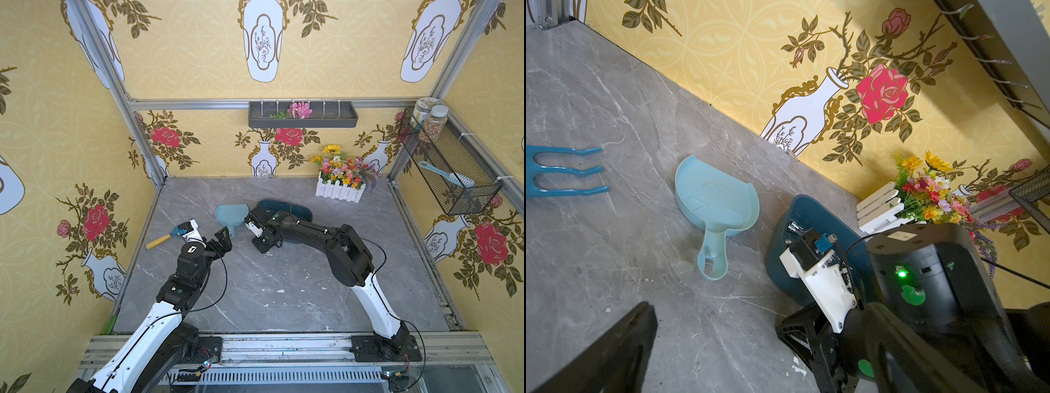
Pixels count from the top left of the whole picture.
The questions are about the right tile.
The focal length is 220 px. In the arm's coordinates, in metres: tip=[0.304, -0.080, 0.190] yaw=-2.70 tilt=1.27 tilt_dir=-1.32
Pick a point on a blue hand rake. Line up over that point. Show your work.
Blue hand rake: at (541, 170)
Going straight down, the gripper lands at: (654, 365)
Gap right in the picture ≈ -0.172 m
Gap up in the picture ≈ 0.155 m
Picture right, in the arm's axes = (cos(yaw), sin(yaw)) = (cos(-2.70), sin(-2.70)) = (-0.904, -0.427)
Picture up, in the arm's axes = (-sin(yaw), cos(yaw)) = (0.427, -0.904)
Move = gap right × picture right + gap up × picture up = -0.172 × (-0.904, -0.427) + 0.155 × (0.427, -0.904) = (0.222, -0.067) m
Goal = tip + move = (0.304, -0.080) + (0.222, -0.067) = (0.526, -0.147) m
Distance to move = √(0.222² + (-0.067)²) = 0.232 m
Lined up before the move (within 0.02 m)? 0.232 ≥ 0.02, so no
